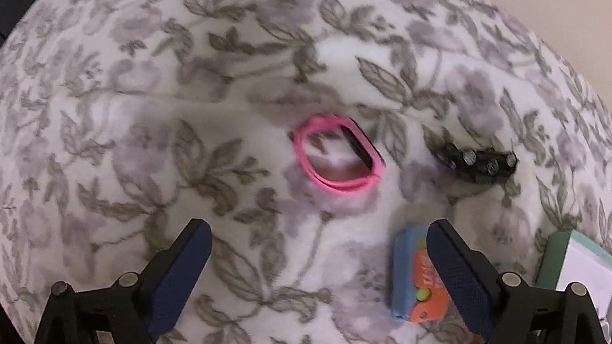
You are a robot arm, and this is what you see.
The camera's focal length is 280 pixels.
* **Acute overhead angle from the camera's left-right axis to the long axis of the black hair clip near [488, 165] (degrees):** 13
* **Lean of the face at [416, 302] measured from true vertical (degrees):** 86
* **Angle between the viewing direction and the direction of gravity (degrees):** 13
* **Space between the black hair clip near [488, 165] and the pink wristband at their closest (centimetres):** 4.3
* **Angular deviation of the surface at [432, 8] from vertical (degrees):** 90
